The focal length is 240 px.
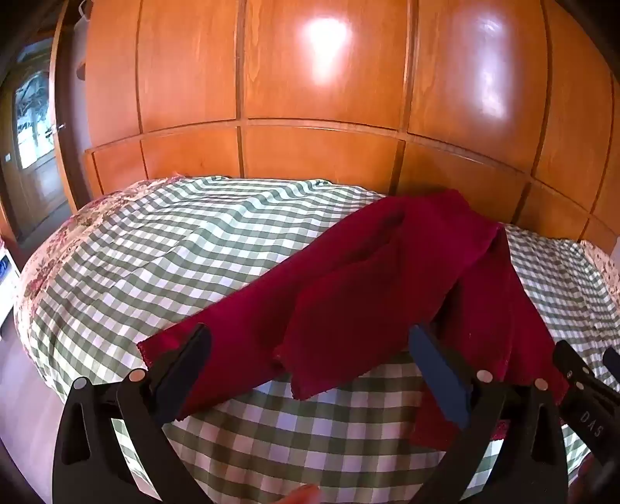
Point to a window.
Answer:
(31, 116)

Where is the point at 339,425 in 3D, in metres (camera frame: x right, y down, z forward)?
(0.026, 0.138, 0.163)

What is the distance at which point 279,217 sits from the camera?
0.397 metres

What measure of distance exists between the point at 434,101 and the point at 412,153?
0.148 m

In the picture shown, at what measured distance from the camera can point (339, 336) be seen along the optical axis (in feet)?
0.663

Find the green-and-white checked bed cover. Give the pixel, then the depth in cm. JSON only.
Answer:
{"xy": [155, 248], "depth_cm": 32.9}

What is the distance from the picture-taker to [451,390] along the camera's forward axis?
64 mm

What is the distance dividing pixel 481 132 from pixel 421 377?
569 mm

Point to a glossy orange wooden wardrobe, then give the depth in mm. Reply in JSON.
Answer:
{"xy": [317, 77], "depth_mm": 432}

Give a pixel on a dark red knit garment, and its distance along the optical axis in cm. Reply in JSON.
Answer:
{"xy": [371, 279], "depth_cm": 25.0}

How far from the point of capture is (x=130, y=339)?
20.4 centimetres

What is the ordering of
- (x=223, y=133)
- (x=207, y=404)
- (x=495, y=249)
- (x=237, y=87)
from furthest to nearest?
(x=223, y=133) > (x=237, y=87) > (x=495, y=249) > (x=207, y=404)

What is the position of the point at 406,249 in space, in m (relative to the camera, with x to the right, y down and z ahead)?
(0.124, -0.013, 0.282)

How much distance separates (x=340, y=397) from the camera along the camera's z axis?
18.3 centimetres

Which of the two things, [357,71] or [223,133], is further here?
[223,133]

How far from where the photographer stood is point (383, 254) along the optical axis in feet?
0.942

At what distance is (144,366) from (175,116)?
0.693 meters

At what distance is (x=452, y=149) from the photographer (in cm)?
45.9

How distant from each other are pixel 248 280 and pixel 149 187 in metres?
0.493

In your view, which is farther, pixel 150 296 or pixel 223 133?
pixel 223 133

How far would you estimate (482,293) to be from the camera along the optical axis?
0.227 metres
